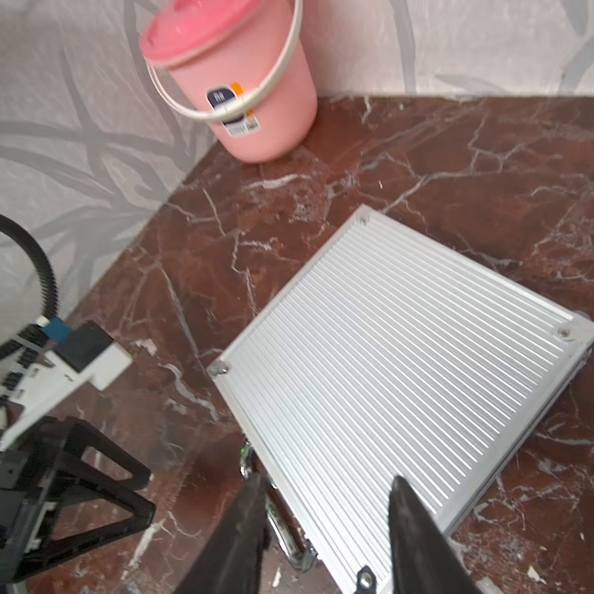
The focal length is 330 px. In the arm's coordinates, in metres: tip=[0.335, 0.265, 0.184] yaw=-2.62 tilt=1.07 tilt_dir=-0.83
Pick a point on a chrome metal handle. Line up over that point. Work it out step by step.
Chrome metal handle: at (301, 560)
Going straight down, the gripper lands at: (418, 512)
Offset right in the picture ≈ -0.092 m
Offset up in the picture ≈ -0.029 m
Picture right, in the arm's axes = (cos(yaw), sin(yaw)) = (cos(-2.62), sin(-2.62)) = (-0.867, -0.498)
Picture up, in the arm's axes = (-sin(yaw), cos(yaw)) = (0.498, -0.867)
Move = offset right × picture right + offset up × picture up = -0.092 × (-0.867, -0.498) + (-0.029) × (0.498, -0.867) = (0.065, 0.071) m
Target = tip + move = (0.335, 0.265) + (0.065, 0.071) = (0.400, 0.336) m
Distance to move = √(0.065² + 0.071²) = 0.096 m
Lined up before the move (within 0.02 m)? 0.096 ≥ 0.02, so no
